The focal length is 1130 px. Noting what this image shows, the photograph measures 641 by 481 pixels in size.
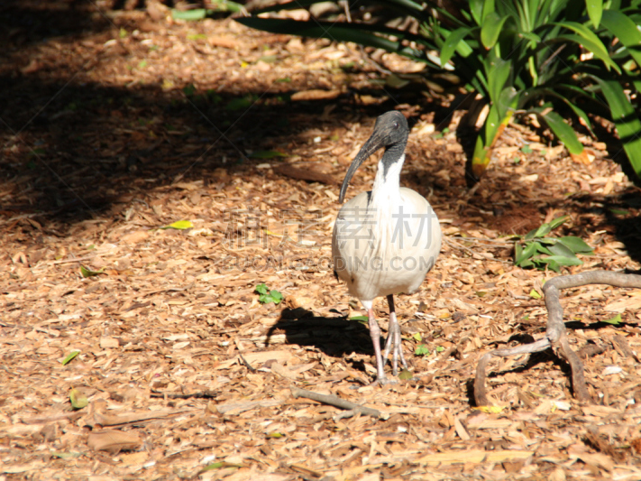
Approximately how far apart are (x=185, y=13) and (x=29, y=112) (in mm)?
5963

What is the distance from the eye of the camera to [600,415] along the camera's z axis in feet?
21.3

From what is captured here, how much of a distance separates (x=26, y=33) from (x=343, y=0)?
6.41m

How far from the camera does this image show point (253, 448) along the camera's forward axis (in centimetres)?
655

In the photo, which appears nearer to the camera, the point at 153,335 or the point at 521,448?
the point at 521,448

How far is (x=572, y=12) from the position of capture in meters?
12.4

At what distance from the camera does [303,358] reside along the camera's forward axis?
8.82m

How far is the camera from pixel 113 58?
1923 cm

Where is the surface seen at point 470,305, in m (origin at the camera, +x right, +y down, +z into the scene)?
(1.31, 0.57, 9.85)

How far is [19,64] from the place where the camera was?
62.4ft

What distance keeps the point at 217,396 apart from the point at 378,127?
2.14 m

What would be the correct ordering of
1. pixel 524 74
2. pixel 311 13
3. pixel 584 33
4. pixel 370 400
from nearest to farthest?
pixel 370 400 → pixel 584 33 → pixel 524 74 → pixel 311 13

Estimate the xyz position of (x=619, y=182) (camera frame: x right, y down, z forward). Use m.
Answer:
(3.35, -0.65, 12.58)

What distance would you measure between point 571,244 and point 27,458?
19.6 feet

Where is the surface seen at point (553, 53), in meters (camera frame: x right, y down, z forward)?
(2.71, -2.17, 13.08)

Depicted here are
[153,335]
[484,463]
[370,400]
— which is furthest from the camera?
[153,335]

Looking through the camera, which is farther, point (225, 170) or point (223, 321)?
point (225, 170)

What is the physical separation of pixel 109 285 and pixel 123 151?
4391 mm

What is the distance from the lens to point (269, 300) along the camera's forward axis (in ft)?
33.2

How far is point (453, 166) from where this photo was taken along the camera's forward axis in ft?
44.4

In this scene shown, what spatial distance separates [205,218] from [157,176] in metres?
1.56

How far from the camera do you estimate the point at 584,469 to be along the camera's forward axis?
226 inches

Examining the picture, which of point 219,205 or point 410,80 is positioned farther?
point 410,80
